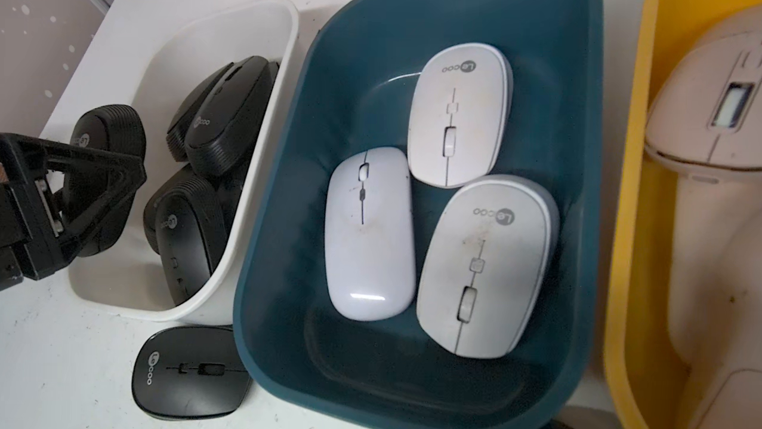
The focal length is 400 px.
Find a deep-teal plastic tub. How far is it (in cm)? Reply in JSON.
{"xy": [371, 373], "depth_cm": 23.6}
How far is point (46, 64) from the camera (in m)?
0.611
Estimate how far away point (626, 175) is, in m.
0.157
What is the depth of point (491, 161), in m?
0.236
